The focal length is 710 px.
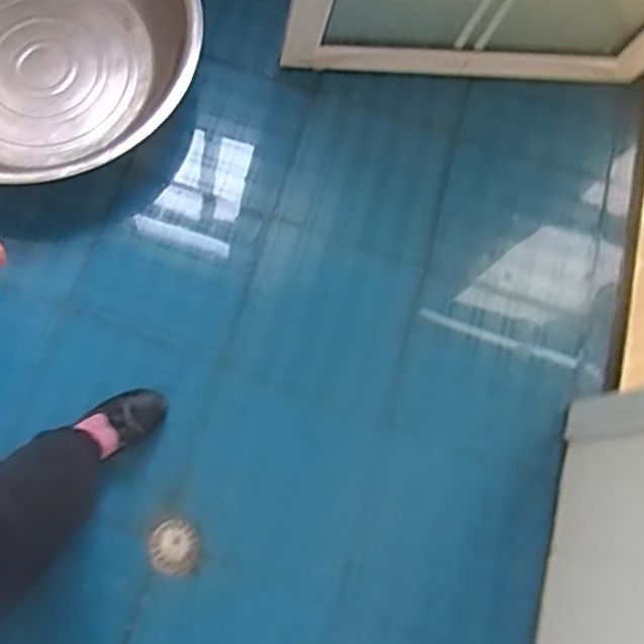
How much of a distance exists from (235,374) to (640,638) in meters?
0.66

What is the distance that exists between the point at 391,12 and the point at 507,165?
1.300ft

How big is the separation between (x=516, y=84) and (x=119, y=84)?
807 mm

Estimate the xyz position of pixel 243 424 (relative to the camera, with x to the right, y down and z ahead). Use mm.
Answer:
(-142, 169, 1245)

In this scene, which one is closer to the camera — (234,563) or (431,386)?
(234,563)

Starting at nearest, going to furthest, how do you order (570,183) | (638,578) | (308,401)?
(638,578), (308,401), (570,183)

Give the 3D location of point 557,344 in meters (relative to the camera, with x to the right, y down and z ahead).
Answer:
(0.407, 0.027, 1.395)

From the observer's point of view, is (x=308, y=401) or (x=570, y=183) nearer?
(x=308, y=401)

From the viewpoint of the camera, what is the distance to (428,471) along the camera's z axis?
1.28m

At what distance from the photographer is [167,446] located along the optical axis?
1211 mm

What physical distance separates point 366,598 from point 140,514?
0.38m

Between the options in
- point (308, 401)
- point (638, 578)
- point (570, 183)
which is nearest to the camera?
point (638, 578)

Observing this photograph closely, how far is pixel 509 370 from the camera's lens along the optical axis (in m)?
1.35

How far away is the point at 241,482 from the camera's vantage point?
123.4 cm

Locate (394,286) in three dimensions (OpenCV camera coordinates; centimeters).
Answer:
(12.4, -7.2, 134.9)

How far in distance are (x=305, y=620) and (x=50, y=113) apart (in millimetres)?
989

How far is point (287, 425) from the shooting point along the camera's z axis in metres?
1.26

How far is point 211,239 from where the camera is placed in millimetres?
1287

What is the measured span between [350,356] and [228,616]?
0.46m

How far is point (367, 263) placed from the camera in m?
1.35

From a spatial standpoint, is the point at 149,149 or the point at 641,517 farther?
the point at 149,149

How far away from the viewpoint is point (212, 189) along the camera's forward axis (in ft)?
4.36

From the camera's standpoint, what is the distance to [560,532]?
1283mm
